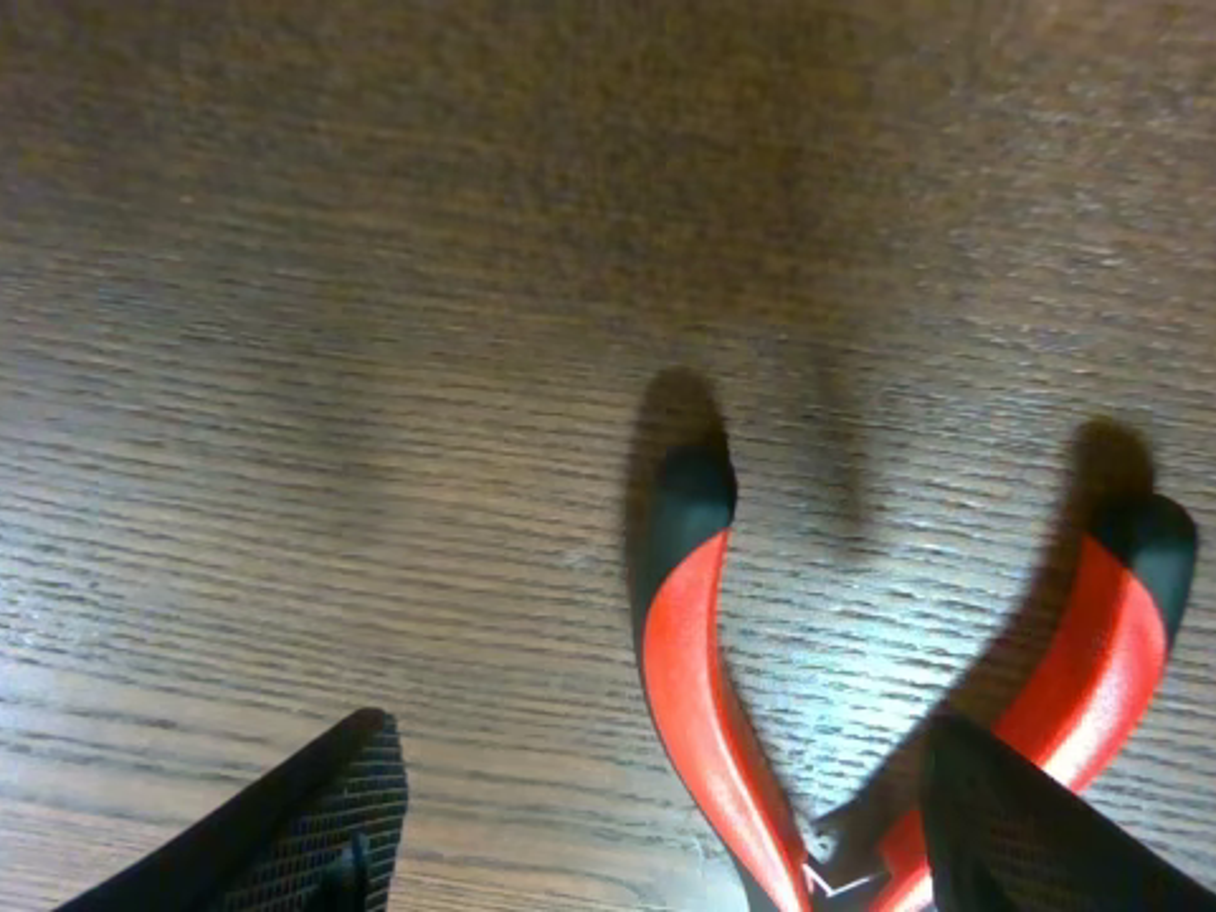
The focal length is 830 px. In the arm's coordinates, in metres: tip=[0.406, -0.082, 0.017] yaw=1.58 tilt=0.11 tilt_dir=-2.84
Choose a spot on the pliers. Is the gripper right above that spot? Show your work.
Pliers: at (1080, 705)
Where the gripper would land: (661, 686)
Offset right in the image ~ 0.054 m
Offset up in the image ~ 0.000 m
Image right, in the arm's axes = (cos(yaw), sin(yaw)) = (cos(1.58), sin(1.58)) = (-0.009, 1.000)
Image up, in the arm's axes = (-sin(yaw), cos(yaw)) = (-1.000, -0.009)
Move = offset right * image right + offset up * image up = 0.054 * (-0.009, 1.000) + 0.000 * (-1.000, -0.009) = (0.000, 0.054) m
Goal = tip + move = (0.406, -0.082) + (0.000, 0.054) = (0.406, -0.028) m
Distance to move = sqrt(0.000**2 + 0.054**2) = 0.054 m
Lined up (within 0.02 m)? 0.054 >= 0.02, so no
